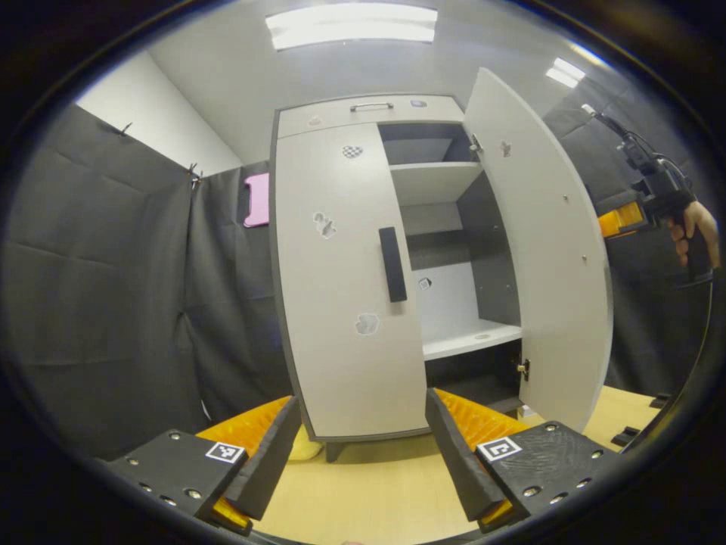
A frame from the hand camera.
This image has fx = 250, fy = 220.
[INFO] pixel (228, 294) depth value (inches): 43.5
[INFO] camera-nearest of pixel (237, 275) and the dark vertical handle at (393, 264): dark vertical handle at (393, 264)
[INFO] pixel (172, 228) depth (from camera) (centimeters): 101.5
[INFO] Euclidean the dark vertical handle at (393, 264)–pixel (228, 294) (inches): 39.6
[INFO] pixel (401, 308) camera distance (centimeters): 48.1
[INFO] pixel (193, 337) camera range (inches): 40.8
